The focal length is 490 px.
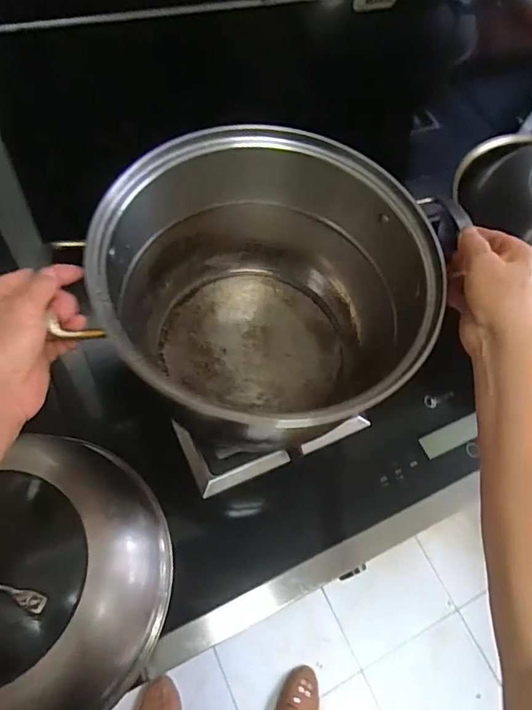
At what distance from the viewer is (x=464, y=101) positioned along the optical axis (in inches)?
34.27

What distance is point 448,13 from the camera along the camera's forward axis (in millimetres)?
799

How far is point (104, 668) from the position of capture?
40.8cm

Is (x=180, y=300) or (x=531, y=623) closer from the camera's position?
(x=531, y=623)

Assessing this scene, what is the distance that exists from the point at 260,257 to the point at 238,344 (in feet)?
0.38

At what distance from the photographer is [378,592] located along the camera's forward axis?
119.5 cm

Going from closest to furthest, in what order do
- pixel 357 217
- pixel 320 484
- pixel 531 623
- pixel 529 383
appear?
pixel 531 623 → pixel 529 383 → pixel 357 217 → pixel 320 484

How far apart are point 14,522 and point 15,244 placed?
1.030 feet

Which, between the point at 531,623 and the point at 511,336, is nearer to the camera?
the point at 531,623

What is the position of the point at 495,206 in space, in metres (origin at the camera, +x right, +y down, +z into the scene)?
(0.313, -0.202, 0.664)

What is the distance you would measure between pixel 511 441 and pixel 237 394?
294 millimetres

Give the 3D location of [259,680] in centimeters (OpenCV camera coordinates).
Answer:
(-1.5, 74.3, 111.5)

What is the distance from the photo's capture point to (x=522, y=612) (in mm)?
295

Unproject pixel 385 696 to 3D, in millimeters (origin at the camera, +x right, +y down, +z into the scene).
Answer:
(278, 796, 1137)

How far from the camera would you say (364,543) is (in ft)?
1.78

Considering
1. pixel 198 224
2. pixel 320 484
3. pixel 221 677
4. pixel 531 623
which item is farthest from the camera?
pixel 221 677

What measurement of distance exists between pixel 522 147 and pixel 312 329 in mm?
407

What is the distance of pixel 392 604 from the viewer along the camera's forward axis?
46.55 inches

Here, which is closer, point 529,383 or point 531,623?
point 531,623

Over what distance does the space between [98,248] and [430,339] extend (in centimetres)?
28.2

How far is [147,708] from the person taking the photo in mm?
1039

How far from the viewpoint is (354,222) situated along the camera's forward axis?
515 millimetres

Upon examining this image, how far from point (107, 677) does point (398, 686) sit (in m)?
0.99
